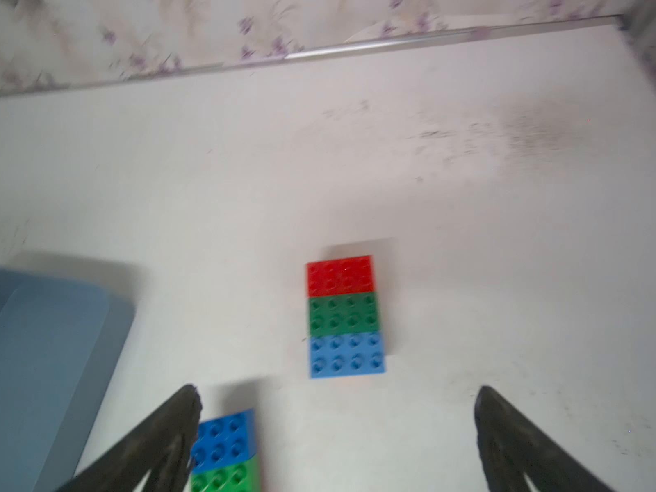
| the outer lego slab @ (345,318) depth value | 0.24 metres. |
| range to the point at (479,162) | 0.33 metres. |
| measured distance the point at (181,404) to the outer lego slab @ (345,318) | 0.17 metres. |
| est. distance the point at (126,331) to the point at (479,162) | 0.44 metres. |
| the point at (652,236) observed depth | 0.28 metres. |
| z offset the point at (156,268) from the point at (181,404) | 0.24 metres. |
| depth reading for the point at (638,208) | 0.29 metres. |
